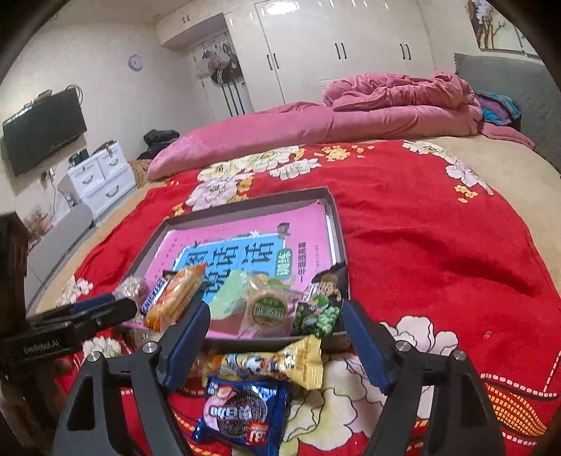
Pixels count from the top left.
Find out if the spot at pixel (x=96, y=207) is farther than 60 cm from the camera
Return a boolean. true
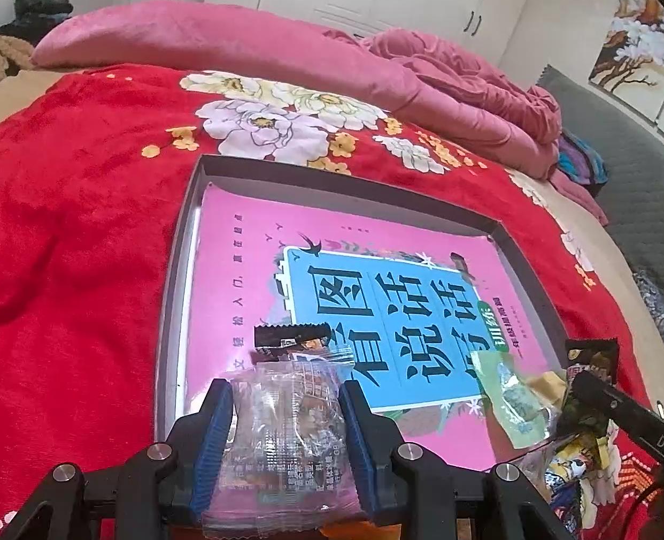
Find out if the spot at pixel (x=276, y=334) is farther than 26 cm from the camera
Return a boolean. false
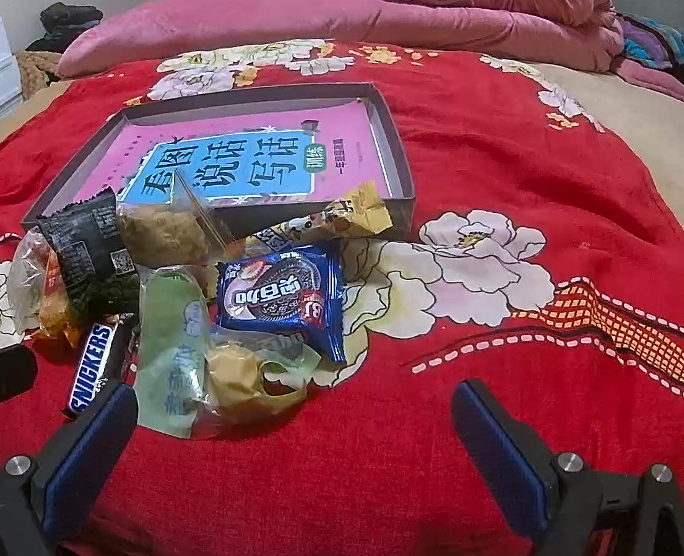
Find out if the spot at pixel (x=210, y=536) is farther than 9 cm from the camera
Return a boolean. true
